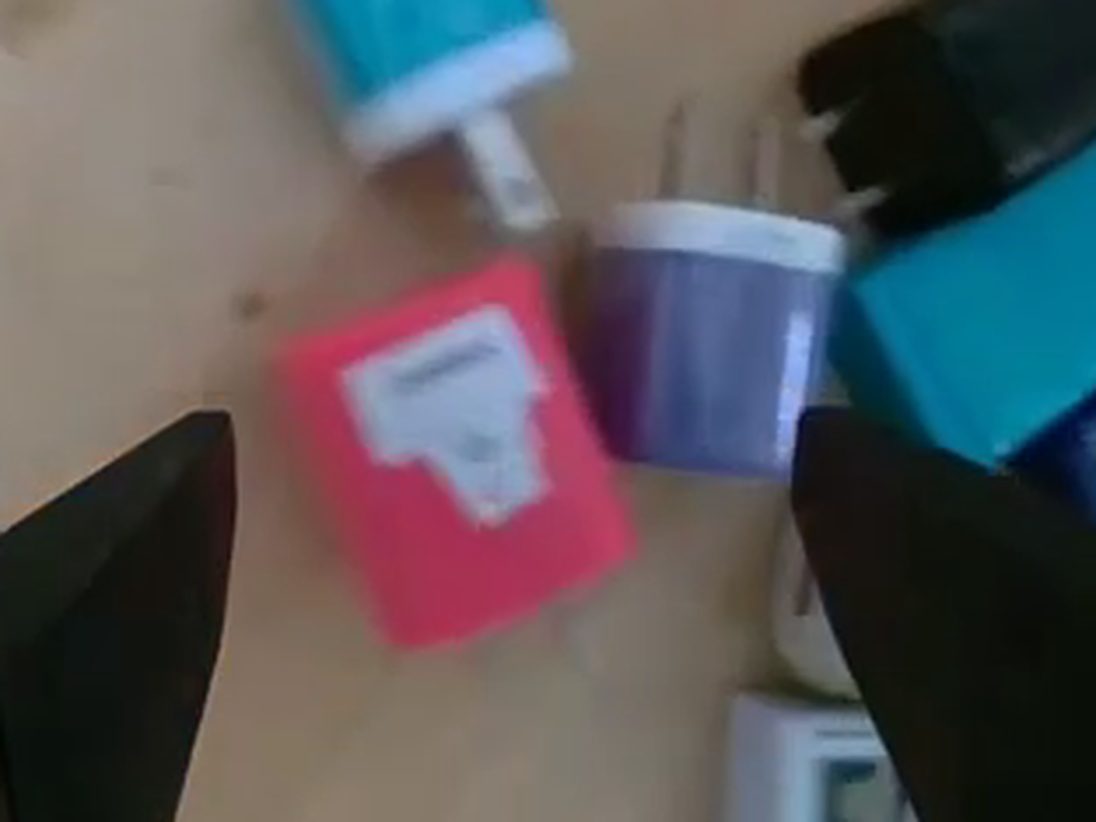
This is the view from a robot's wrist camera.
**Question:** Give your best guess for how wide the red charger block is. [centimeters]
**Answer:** About 3.2 cm

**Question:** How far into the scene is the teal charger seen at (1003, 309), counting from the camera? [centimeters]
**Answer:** About 16.9 cm

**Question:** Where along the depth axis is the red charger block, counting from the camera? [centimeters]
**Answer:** About 13.0 cm

